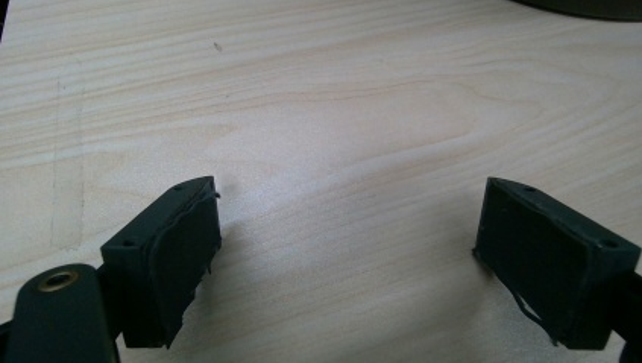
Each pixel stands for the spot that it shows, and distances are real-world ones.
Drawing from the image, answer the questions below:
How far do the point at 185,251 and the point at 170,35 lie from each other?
11.4cm

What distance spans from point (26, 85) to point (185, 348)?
123 mm

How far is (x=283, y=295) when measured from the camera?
0.323 feet

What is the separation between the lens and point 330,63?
13.7cm

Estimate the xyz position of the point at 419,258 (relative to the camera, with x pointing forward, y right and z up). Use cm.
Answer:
(10.3, 3.1, -2.4)

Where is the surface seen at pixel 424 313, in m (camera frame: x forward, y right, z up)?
(0.097, 0.030, -0.039)

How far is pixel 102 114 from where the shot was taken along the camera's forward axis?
123 millimetres

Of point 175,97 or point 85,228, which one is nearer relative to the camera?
point 85,228

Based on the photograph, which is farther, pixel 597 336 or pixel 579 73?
pixel 579 73

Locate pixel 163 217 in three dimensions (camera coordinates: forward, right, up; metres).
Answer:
(0.073, -0.035, -0.008)

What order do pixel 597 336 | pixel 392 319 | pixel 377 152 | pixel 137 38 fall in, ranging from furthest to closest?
pixel 137 38 > pixel 377 152 > pixel 392 319 > pixel 597 336

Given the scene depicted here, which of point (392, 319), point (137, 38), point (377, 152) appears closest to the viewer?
point (392, 319)

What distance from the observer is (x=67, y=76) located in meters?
0.133

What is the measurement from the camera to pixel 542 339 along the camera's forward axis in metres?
0.094

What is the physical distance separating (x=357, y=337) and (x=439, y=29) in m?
0.134

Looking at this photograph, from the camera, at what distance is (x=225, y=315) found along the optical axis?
0.317 feet

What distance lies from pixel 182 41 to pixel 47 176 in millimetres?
76

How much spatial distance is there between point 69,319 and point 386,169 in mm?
92

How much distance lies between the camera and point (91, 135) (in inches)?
4.70

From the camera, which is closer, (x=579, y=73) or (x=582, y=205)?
(x=582, y=205)

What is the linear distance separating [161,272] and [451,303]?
8.0cm

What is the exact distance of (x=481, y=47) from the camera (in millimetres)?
142

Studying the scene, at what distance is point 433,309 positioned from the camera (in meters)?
0.097
